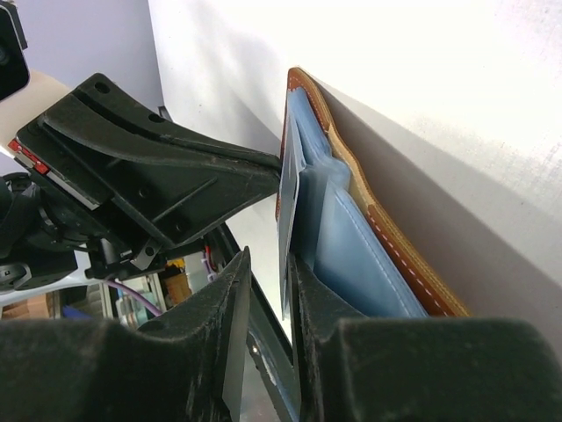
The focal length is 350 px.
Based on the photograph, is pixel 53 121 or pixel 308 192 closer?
pixel 308 192

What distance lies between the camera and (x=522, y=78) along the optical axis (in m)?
0.077

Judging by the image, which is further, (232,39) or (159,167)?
(232,39)

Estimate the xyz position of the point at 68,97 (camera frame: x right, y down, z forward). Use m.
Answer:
(-0.110, -0.059, 0.174)

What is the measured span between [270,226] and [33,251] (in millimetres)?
178

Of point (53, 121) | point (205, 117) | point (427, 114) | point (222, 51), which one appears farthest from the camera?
point (205, 117)

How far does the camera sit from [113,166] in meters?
0.186

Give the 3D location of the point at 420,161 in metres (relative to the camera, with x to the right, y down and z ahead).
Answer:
(0.044, -0.016, 0.110)

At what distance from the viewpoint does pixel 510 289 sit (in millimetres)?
92

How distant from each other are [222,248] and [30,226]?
214 millimetres

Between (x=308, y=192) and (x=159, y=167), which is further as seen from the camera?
(x=159, y=167)

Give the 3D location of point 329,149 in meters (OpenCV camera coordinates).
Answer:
(0.016, -0.022, 0.120)

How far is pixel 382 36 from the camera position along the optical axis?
0.111m

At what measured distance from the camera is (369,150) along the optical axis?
132 mm

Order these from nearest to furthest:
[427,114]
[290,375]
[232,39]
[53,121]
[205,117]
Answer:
[427,114], [53,121], [232,39], [290,375], [205,117]

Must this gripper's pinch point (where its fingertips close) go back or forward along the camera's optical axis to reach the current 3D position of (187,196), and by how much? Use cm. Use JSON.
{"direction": "forward", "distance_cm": 4.6}

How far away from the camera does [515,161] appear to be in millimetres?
83

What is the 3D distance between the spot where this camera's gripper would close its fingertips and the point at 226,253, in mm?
274

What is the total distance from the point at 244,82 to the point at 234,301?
170 mm

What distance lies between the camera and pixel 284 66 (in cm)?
17.6

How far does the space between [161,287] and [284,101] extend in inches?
98.47

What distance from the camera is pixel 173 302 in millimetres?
2398

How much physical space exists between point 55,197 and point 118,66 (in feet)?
1.557

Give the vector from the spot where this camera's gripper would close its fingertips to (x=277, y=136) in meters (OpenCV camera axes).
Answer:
(0.002, -0.065, 0.057)

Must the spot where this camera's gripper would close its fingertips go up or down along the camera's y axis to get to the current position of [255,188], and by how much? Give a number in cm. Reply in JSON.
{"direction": "up", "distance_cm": 3.3}

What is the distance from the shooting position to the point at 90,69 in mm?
555

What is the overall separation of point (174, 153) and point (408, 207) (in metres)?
0.121
